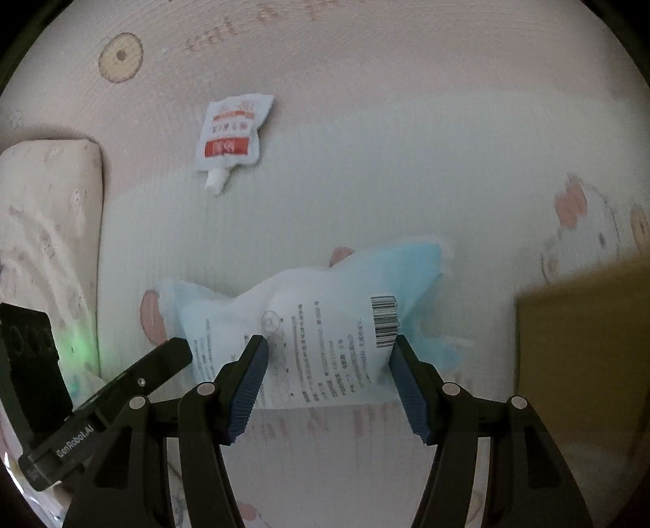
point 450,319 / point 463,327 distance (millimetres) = 12
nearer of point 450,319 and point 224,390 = point 224,390
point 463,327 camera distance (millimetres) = 144
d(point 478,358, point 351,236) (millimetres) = 123
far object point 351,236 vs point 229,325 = point 351,236
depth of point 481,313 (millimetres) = 142
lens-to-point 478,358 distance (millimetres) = 139
